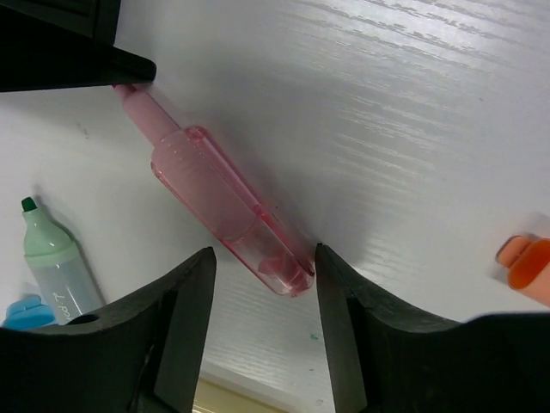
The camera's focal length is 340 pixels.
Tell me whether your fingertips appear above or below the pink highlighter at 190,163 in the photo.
below

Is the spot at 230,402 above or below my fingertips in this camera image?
below

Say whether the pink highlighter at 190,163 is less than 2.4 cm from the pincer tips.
nope

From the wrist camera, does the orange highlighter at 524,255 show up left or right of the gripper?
right

